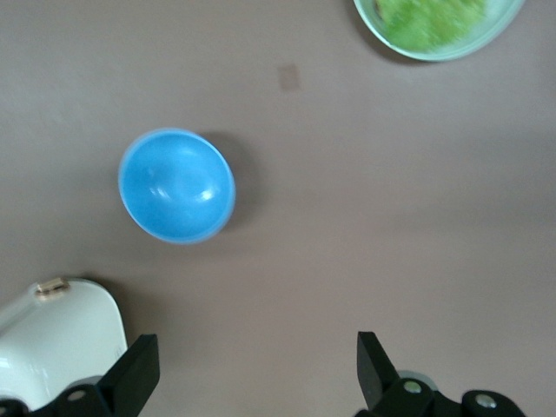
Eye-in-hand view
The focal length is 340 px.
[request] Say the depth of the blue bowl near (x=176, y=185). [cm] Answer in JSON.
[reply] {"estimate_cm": 44}
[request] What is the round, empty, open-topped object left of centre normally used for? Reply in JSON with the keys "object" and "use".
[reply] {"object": "bowl", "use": "holding or serving food"}
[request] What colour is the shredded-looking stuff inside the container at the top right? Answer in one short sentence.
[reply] It is light green.
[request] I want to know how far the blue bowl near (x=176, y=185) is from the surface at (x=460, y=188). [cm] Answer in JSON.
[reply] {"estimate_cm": 38}
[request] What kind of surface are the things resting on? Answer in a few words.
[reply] A plain, greyish-beige flat surface
